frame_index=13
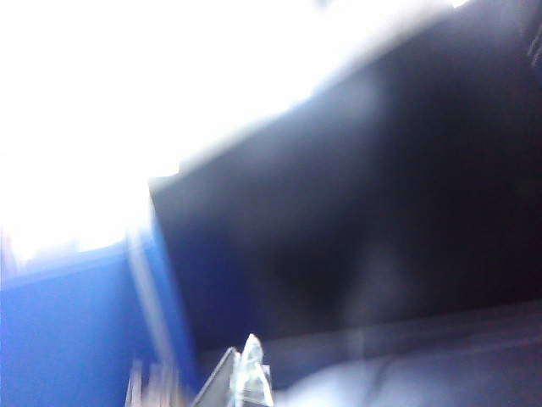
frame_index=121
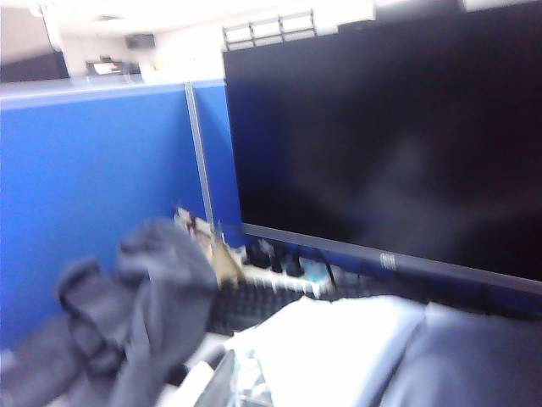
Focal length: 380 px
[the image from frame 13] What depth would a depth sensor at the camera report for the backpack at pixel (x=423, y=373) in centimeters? The depth is 49.1 centimeters.
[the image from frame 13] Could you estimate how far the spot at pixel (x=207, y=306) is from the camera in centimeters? The depth is 65.9 centimeters.
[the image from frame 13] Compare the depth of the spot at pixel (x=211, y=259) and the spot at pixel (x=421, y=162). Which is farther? The more distant is the spot at pixel (x=211, y=259).
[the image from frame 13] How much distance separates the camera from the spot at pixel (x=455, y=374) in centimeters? 47.2 centimeters, roughly.
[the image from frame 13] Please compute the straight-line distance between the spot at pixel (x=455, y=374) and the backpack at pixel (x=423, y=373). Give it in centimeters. Around 3.7 centimeters, point to point.
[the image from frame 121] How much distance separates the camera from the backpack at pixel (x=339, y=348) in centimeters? That's 48.3 centimeters.
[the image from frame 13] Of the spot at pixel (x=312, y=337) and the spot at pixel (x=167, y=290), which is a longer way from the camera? The spot at pixel (x=167, y=290).
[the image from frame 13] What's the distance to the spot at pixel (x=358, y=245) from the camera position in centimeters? Estimated at 51.4 centimeters.
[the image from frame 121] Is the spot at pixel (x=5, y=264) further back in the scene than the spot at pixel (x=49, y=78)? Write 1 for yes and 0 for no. 0
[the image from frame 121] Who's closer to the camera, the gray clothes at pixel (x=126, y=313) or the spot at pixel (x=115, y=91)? The gray clothes at pixel (x=126, y=313) sits closer.
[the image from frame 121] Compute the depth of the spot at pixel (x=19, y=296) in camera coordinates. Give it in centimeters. It's 64.2 centimeters away.
